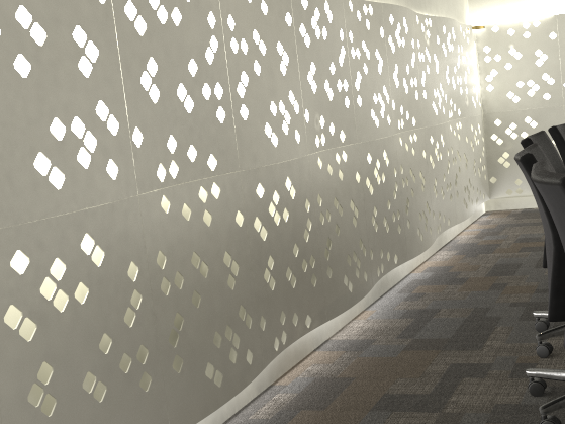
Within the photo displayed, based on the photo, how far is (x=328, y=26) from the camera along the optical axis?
3664 mm

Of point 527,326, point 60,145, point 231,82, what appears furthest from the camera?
point 527,326

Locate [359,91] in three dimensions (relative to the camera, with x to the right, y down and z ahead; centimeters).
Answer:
(34, -54, 400)

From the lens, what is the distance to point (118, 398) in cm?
220

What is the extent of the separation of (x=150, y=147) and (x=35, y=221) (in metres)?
0.54

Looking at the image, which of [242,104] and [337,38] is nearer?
[242,104]

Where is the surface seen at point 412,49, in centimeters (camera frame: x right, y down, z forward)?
(72, -89, 489)

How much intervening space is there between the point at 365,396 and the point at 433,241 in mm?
2276

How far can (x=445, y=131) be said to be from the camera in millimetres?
5438

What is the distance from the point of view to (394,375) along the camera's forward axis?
3031mm

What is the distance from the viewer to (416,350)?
130 inches

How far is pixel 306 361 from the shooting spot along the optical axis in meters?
3.34

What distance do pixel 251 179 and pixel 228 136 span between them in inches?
7.1

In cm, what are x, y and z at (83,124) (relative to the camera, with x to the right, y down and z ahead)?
(-46, -20, 212)

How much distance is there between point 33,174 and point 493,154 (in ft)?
17.0

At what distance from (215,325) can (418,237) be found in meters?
2.29

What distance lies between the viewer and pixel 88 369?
2.09m

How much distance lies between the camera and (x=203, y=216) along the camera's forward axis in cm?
275

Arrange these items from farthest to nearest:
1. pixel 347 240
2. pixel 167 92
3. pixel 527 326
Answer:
pixel 347 240 → pixel 527 326 → pixel 167 92

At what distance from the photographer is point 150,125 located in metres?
2.41

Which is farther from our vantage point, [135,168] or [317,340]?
[317,340]

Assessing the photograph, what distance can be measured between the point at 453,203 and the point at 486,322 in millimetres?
2084

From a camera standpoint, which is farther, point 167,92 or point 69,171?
point 167,92
